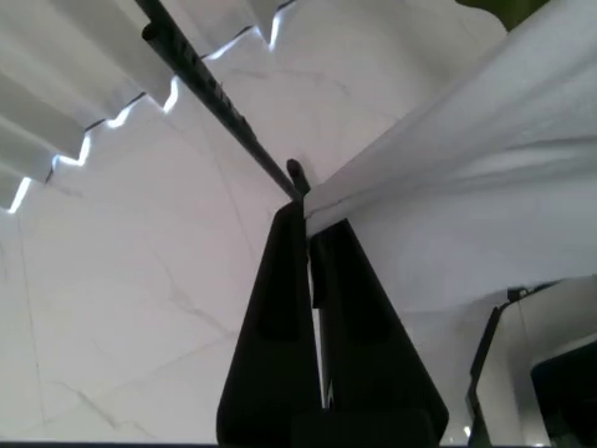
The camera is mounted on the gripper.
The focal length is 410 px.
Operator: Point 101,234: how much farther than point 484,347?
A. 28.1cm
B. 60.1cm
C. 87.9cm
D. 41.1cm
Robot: B
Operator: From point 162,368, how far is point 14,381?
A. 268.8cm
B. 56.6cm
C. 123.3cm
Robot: B
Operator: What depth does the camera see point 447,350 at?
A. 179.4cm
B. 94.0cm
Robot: B
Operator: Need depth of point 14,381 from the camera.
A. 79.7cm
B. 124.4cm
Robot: B
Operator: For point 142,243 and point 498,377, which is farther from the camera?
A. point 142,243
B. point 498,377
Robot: A
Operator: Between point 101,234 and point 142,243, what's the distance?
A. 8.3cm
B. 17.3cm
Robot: B
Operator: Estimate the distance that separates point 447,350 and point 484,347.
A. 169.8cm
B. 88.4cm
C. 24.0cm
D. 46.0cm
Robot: C
